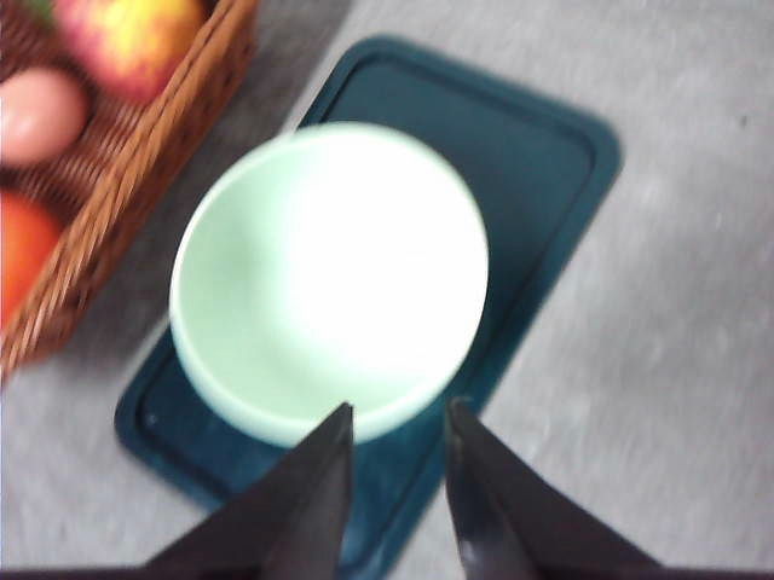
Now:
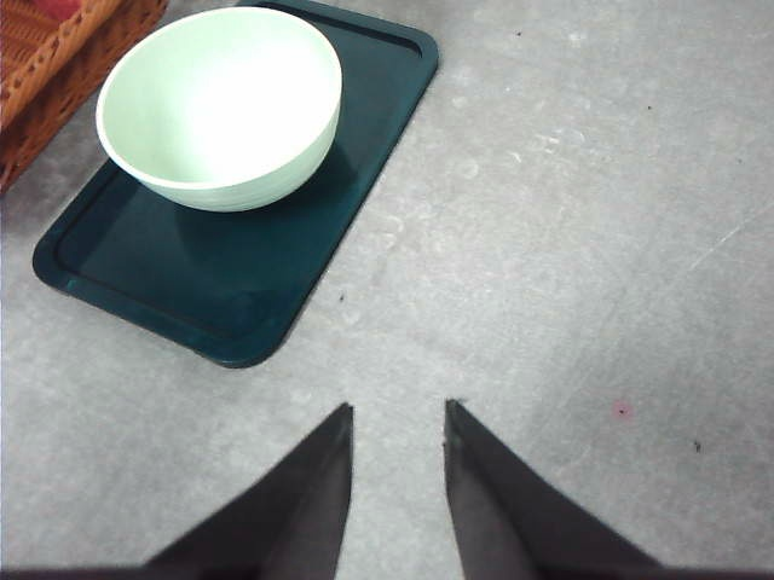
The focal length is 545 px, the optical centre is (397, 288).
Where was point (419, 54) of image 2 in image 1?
[591, 157]
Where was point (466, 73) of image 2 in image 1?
[656, 186]
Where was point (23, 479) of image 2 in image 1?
out of view
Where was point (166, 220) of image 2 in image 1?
hidden
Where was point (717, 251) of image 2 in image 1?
out of view
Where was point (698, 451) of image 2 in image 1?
out of view
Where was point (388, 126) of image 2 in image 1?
[540, 272]
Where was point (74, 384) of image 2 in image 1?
hidden
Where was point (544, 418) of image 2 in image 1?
out of view
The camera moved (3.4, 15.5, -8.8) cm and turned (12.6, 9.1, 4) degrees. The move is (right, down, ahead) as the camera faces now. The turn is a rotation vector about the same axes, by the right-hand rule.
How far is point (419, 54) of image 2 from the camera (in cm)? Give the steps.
In image 1: (591, 157)
Lens distortion: small
Corrected for the turn = (591, 157) rotated by (-12.6, -9.1, -4) degrees = (489, 273)
Parallax in y = 273 - 54 = 219 px
Pixels from centre = 273 - 288 = -15 px
Depth = (focal length * move down - pixels from centre * move ahead) / parallax = (545 * 15.5 - (-15) * (-8.8)) / 219 = (8447.5 - 132) / 219 = 8315.5 / 219 = 38.0 cm
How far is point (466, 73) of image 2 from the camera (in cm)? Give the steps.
In image 1: (656, 186)
Lens distortion: small
Corrected for the turn = (656, 186) rotated by (-12.6, -9.1, -4) degrees = (550, 296)
Parallax in y = 296 - 73 = 223 px
Pixels from centre = 296 - 288 = 8 px
Depth = (focal length * move down - pixels from centre * move ahead) / parallax = (545 * 15.5 - 8 * (-8.8)) / 223 = (8447.5 - (-70.4)) / 223 = 8517.9 / 223 = 38.2 cm
